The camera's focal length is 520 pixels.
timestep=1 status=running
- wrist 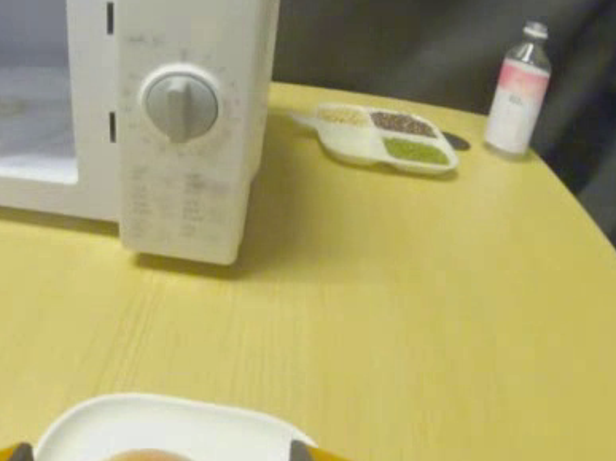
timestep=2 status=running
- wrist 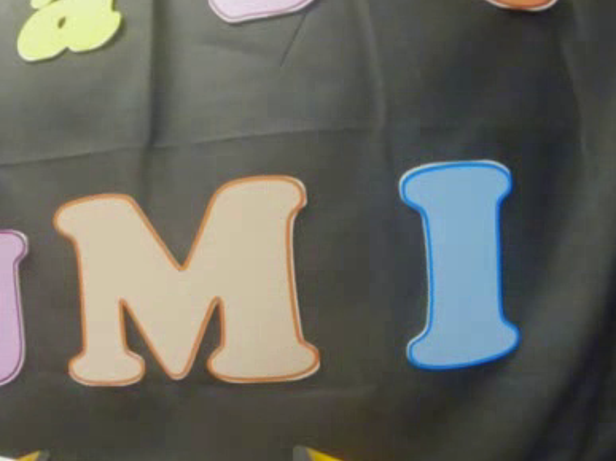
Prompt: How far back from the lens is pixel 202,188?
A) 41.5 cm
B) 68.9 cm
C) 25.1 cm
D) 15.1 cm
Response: B

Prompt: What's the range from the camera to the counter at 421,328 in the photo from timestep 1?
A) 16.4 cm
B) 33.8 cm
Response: B

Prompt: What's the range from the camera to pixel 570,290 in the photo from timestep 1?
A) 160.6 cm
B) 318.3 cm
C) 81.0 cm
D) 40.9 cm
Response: D

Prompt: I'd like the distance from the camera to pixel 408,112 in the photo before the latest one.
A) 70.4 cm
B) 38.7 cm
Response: A

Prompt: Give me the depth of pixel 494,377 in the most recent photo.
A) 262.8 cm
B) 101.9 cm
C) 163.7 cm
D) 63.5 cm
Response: D

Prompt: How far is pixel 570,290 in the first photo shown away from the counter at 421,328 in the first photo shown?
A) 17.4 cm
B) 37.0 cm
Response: A

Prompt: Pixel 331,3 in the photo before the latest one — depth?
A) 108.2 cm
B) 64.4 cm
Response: B

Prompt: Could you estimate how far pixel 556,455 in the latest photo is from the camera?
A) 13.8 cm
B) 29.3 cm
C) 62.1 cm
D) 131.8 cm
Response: C

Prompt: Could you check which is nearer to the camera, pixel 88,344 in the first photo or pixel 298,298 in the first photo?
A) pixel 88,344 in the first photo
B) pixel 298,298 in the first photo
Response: A

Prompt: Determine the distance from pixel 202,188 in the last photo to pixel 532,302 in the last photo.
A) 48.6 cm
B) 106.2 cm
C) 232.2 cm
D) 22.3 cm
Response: A

